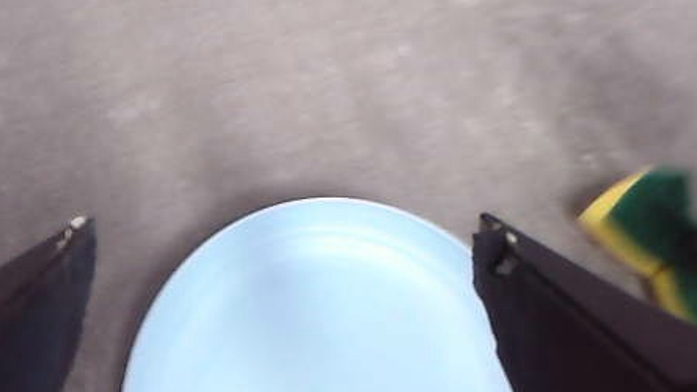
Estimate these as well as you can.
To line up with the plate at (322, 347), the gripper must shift right.
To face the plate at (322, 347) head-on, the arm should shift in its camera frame down.
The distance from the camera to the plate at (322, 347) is 34.4cm.
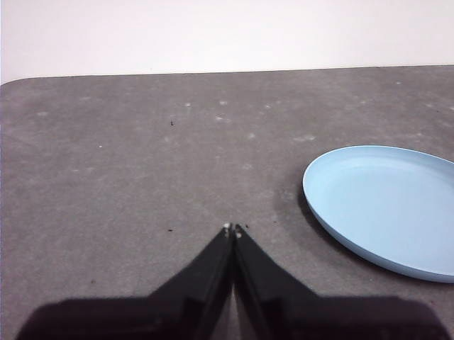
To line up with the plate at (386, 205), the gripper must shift right.
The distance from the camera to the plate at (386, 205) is 33.2cm.
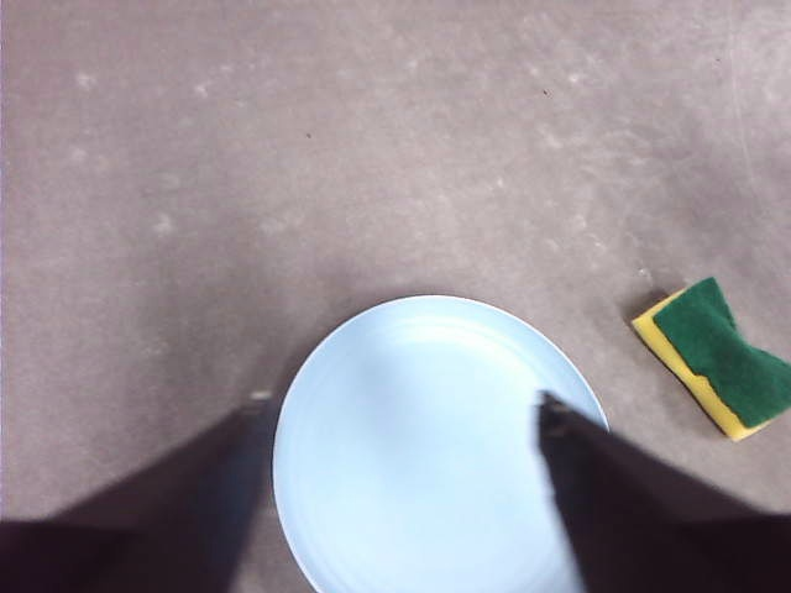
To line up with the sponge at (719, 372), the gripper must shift right.
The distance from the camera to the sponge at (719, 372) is 38.1cm.
